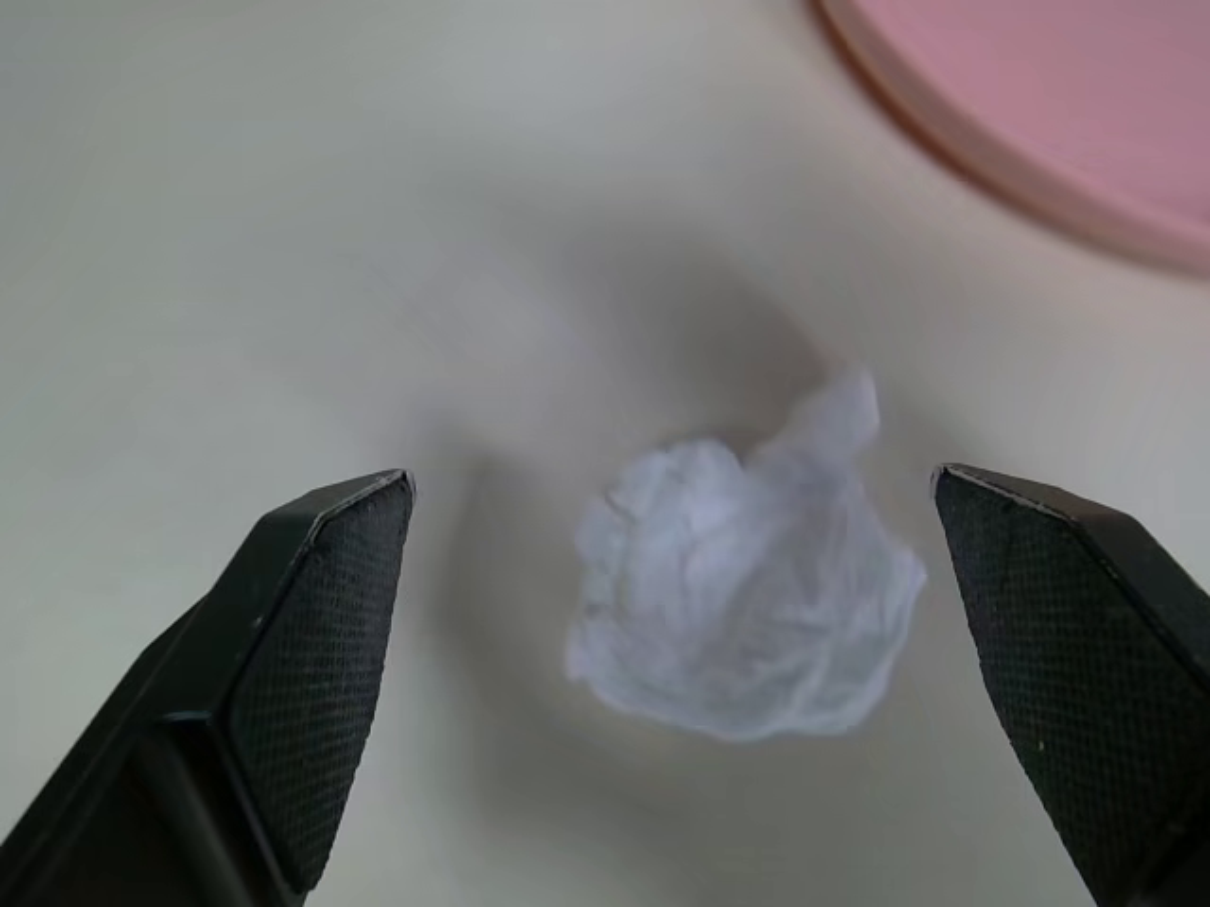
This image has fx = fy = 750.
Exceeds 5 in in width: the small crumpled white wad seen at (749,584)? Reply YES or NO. NO
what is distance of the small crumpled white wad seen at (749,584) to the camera About 0.108 m
